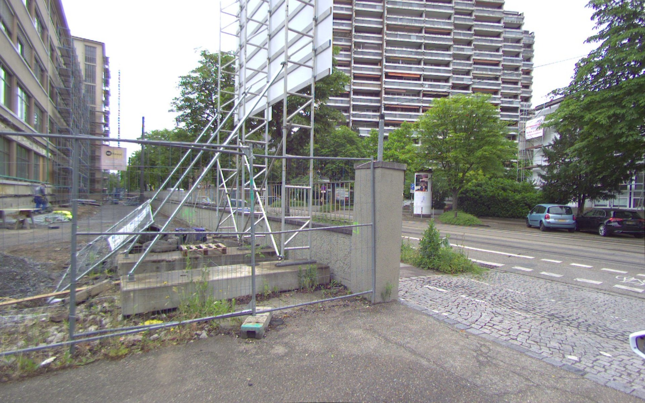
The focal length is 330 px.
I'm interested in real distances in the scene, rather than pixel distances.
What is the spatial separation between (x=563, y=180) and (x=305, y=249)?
2524 centimetres

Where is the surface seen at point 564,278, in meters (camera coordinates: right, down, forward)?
(5.43, 1.62, 7.49)

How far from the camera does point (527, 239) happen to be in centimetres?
1359

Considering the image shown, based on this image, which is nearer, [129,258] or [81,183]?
[81,183]

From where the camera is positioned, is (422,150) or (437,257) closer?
(437,257)

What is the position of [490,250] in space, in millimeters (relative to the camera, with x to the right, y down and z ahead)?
(5393, 1461, 10788)

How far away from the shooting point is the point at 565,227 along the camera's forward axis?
1954 centimetres

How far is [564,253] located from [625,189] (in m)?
25.9

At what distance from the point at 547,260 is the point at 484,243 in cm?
278

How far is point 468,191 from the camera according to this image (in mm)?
30868

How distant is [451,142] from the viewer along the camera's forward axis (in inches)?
1016

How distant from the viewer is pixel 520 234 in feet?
50.3

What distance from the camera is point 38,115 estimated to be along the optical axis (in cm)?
3041

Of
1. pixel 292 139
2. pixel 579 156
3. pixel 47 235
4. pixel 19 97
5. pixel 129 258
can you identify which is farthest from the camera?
pixel 19 97

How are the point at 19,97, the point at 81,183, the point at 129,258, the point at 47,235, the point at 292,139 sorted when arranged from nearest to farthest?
the point at 81,183, the point at 129,258, the point at 47,235, the point at 292,139, the point at 19,97

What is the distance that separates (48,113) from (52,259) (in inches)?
1441

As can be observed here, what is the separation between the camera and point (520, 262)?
8.95m

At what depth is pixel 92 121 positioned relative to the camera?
2459 inches

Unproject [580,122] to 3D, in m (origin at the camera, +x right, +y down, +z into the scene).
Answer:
(14.33, -4.39, 18.57)

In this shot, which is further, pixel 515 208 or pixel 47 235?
pixel 515 208

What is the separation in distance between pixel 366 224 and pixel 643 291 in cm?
606

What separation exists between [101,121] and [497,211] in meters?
68.4

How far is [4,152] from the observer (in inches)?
850
